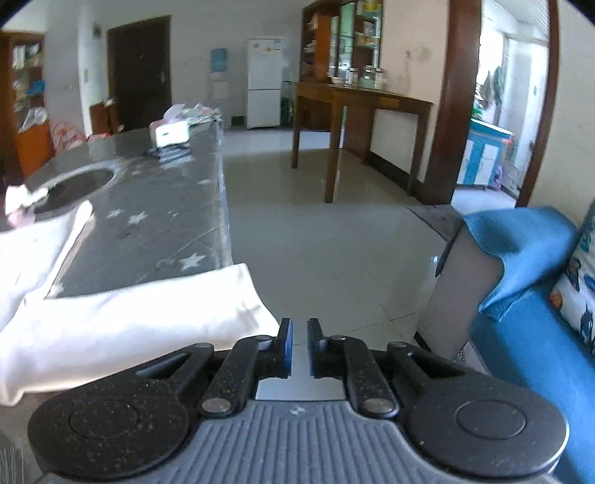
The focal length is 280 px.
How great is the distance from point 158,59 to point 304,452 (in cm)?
480.3

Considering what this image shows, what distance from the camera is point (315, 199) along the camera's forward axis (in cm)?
190.1

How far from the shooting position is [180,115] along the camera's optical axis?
1.989 ft

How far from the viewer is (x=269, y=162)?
2514 millimetres

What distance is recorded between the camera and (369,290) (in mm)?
1190

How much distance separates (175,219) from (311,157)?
2557 millimetres

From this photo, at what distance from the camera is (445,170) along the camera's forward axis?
1.800 m

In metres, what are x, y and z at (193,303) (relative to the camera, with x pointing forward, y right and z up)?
(0.202, -0.080, -0.035)

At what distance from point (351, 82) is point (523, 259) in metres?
1.823

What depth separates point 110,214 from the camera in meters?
0.325

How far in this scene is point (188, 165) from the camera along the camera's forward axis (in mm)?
476

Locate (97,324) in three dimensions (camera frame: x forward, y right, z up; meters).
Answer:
(0.174, -0.160, -0.053)

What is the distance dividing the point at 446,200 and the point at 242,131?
114.84 inches

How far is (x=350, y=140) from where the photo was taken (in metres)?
2.822

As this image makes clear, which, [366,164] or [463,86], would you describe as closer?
[463,86]

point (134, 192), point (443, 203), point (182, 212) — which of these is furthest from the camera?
point (443, 203)

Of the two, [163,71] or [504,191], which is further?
[163,71]

